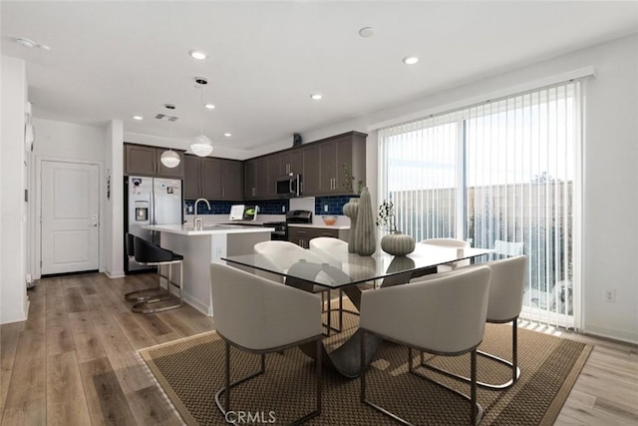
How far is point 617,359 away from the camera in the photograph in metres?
2.30

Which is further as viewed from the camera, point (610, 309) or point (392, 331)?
point (610, 309)

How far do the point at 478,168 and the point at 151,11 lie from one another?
11.0 feet

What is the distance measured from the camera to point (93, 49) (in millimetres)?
2838

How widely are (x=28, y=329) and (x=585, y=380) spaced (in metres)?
4.33

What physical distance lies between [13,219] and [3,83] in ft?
4.25

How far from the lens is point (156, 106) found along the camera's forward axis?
14.4ft

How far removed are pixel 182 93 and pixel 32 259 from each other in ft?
11.5

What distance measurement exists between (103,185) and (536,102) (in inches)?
249

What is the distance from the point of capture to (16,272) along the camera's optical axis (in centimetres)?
309

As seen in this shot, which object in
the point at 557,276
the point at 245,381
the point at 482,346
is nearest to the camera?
the point at 245,381

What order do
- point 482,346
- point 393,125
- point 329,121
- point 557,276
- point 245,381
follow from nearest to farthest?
1. point 245,381
2. point 482,346
3. point 557,276
4. point 393,125
5. point 329,121

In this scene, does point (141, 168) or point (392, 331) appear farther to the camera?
point (141, 168)

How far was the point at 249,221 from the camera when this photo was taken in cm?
695

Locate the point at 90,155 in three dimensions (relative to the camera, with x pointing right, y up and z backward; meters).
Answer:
(-3.87, 0.98, -5.41)

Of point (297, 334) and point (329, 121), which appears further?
point (329, 121)

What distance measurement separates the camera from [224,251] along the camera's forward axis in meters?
3.39

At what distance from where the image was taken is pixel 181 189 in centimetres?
597

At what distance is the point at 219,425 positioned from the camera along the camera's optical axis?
1.58 metres

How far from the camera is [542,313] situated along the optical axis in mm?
3043

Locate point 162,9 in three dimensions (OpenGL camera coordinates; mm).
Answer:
(-1118, 1458, -2293)

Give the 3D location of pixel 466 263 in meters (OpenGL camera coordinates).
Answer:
(1.62, -0.56, -3.53)

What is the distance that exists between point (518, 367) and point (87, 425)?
2566 mm
